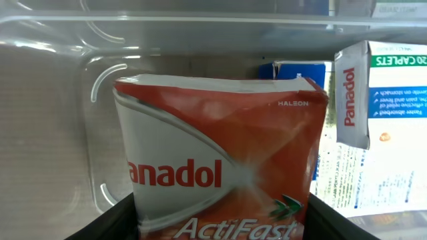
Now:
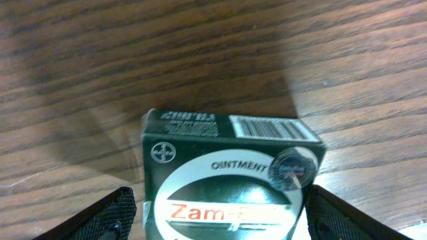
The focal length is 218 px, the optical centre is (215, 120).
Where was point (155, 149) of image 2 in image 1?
moved
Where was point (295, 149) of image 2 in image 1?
moved
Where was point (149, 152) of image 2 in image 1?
moved
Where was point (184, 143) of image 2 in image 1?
moved
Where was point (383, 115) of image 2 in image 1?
out of view
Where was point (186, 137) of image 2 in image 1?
moved
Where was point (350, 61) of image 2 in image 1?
out of view
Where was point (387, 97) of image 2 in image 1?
out of view
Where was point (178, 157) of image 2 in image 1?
moved
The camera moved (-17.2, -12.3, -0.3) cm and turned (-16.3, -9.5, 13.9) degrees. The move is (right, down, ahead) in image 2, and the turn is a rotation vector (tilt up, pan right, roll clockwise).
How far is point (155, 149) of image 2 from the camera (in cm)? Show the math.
Match in image 1: it moved, so can't triangulate
Depth by eye ≈ 6.8 cm
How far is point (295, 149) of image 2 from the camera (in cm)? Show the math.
Match in image 1: it moved, so can't triangulate
Depth by eye ≈ 7.3 cm
